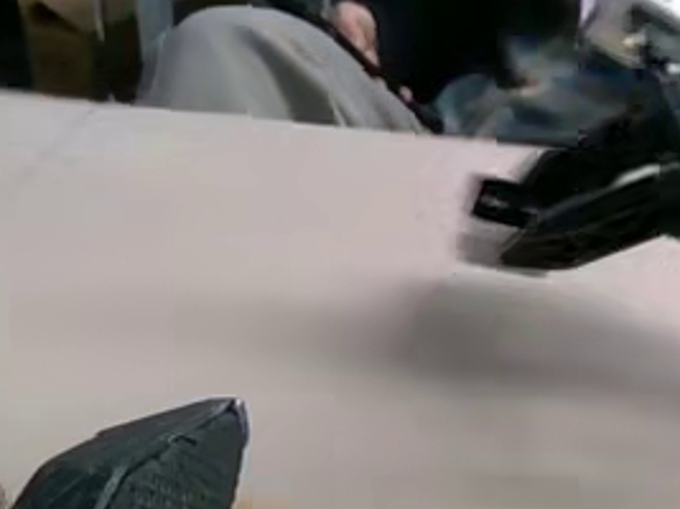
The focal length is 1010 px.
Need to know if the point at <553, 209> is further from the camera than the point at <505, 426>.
Yes.
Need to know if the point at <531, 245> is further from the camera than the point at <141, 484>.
Yes.
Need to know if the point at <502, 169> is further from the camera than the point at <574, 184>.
Yes.
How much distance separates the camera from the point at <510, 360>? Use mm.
395
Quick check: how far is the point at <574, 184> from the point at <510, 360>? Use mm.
85
